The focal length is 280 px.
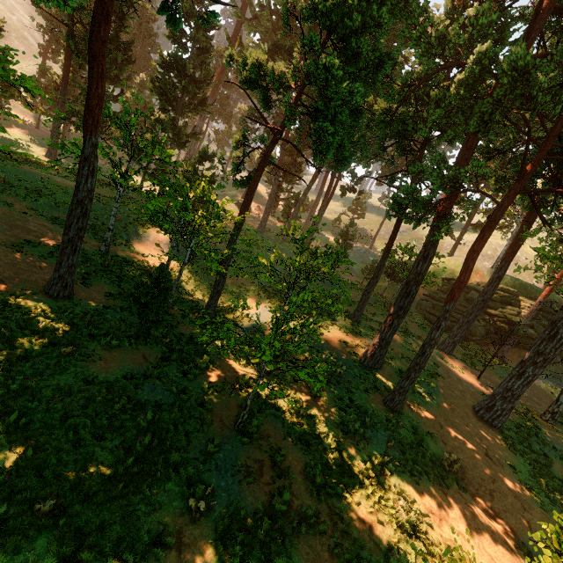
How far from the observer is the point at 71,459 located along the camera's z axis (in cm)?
718

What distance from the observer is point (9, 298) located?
1130 cm

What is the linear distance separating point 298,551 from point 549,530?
543 centimetres

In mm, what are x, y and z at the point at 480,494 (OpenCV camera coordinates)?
(8195, 8774, 11578)

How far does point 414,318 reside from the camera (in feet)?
107

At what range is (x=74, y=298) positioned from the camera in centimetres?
1336

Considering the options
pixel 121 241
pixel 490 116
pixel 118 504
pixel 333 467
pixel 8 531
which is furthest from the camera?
pixel 121 241

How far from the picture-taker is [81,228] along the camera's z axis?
12.4 meters

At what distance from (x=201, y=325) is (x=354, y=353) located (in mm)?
9671

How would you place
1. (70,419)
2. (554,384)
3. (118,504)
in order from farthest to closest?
(554,384) → (70,419) → (118,504)

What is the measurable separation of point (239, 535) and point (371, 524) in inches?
168

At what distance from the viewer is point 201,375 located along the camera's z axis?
11.9 metres

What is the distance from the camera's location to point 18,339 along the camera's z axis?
32.0ft

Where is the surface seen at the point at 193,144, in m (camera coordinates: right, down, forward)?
(-14.55, -22.50, 46.31)

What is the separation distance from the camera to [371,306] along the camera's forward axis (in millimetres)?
27234

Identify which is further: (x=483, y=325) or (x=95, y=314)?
(x=483, y=325)

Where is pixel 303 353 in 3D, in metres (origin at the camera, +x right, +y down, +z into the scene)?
(1.29, 4.30, 16.88)

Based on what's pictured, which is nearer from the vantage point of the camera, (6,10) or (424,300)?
(424,300)

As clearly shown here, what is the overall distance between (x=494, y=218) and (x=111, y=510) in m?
16.3

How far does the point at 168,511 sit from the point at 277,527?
2.78 m

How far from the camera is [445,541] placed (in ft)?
28.9

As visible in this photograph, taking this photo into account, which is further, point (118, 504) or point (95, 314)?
point (95, 314)

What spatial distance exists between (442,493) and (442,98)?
1834 cm
